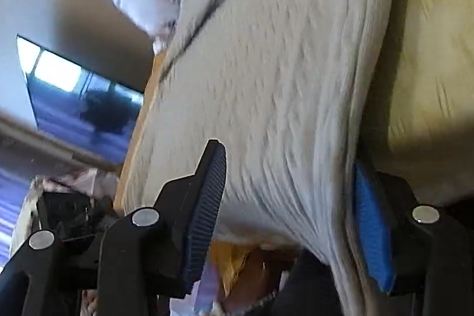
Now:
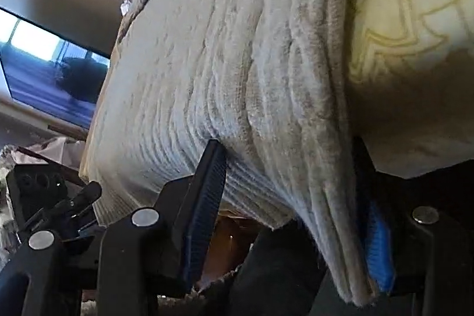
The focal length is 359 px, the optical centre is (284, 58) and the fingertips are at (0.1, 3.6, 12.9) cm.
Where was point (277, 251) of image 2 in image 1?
[315, 279]
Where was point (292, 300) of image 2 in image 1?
out of view
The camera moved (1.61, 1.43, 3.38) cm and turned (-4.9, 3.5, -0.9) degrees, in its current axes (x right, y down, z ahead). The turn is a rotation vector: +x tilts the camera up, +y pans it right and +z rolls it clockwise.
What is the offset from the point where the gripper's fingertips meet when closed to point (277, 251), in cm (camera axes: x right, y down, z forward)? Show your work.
In image 1: (315, 279)
Lens distortion: too large to triangulate
Depth by eye ~ 33.3 cm
Right of the camera ~ -0.7 cm
Down from the camera ~ 20.0 cm
From the fingertips = (right, down, depth) - fingertips = (-0.7, 20.0, 33.3) - (0.1, 3.6, 12.9) = (-0.8, 16.4, 20.4) cm
Is that point where the fingertips would close? no
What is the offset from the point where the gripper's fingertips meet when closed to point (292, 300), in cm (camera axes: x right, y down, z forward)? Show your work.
In image 1: out of view, so can't triangulate
Depth by eye ~ 28.3 cm
Right of the camera ~ 0.8 cm
Down from the camera ~ 22.9 cm
From the fingertips = (right, down, depth) - fingertips = (0.8, 22.9, 28.3) - (0.1, 3.6, 12.9) = (0.7, 19.3, 15.4) cm
Is that point where the fingertips would close? no
